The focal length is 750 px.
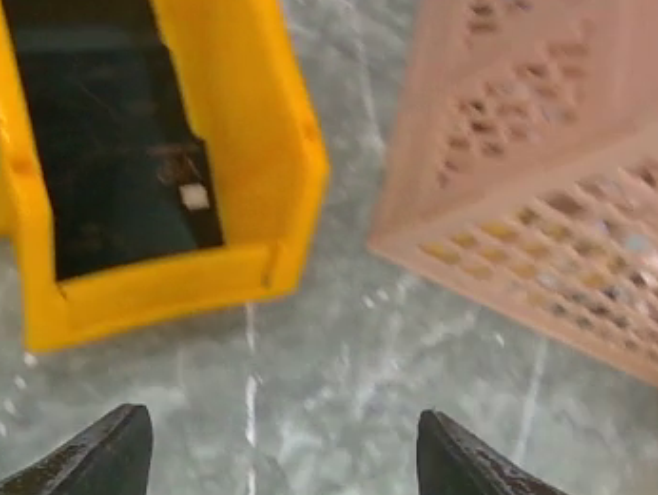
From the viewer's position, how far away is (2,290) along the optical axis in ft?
0.973

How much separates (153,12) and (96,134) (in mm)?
69

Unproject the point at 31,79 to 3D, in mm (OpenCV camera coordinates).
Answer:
(-123, -69, 310)

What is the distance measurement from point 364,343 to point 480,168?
10.7 centimetres

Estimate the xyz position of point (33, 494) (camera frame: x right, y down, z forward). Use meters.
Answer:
(-0.037, 0.030, 0.088)

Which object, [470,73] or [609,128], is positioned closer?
[609,128]

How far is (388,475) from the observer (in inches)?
14.71

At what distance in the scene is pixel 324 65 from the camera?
0.414 meters

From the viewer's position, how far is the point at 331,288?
383 mm

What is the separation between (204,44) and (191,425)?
16.8cm

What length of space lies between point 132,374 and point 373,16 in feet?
0.819

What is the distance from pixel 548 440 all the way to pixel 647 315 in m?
0.092

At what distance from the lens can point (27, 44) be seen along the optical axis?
1.027 ft

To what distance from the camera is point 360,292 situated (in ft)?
1.286

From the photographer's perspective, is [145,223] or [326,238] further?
[326,238]

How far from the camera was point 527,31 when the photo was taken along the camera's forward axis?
0.348m

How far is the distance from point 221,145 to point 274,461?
147 millimetres

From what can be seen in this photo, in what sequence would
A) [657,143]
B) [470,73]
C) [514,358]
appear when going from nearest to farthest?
[657,143], [470,73], [514,358]

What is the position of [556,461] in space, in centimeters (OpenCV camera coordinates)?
(13.5, 12.7, 43.8)

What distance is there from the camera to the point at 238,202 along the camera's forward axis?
33.6 centimetres

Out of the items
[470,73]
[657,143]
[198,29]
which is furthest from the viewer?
[470,73]

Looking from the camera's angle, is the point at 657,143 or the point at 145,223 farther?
the point at 145,223

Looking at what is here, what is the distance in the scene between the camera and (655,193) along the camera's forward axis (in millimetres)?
303
